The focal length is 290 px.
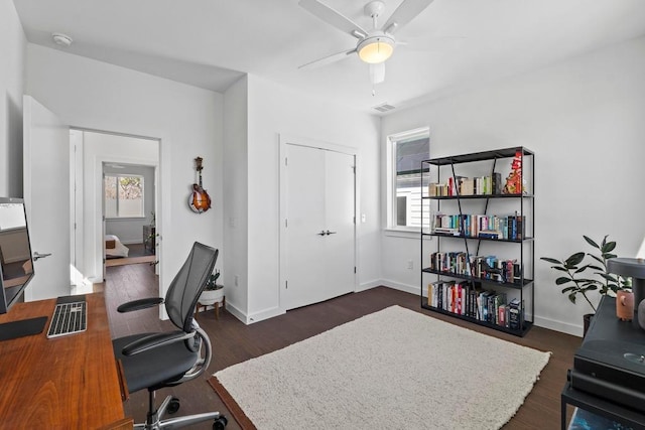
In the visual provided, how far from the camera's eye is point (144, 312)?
343 centimetres

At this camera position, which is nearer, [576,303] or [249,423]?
[249,423]

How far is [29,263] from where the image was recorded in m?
1.45

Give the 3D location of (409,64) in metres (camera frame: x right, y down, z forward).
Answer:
(0.87, -1.50, 2.94)

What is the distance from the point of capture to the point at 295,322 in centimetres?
319

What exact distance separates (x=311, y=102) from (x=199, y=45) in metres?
1.48

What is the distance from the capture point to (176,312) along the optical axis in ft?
5.42

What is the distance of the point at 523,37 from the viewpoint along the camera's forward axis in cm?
246

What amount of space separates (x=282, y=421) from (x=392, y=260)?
3.10 meters

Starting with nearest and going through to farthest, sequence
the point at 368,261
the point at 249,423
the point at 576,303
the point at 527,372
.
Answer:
1. the point at 249,423
2. the point at 527,372
3. the point at 576,303
4. the point at 368,261

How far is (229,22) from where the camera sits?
7.48 ft

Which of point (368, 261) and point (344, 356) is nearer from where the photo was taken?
point (344, 356)

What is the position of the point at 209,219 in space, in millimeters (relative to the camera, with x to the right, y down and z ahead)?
(-1394, 50, 3605)

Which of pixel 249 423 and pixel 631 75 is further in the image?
pixel 631 75

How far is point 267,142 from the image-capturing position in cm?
331

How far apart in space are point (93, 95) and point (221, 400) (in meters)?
2.97

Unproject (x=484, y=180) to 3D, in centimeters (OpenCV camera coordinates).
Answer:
(175, -37, 317)

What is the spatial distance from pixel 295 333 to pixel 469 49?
312 cm

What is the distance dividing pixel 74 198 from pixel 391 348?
516cm

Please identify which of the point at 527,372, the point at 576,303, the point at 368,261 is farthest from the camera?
the point at 368,261

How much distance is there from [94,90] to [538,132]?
14.7ft

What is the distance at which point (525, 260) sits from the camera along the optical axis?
3.14 meters

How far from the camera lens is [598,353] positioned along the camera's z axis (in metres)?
1.19
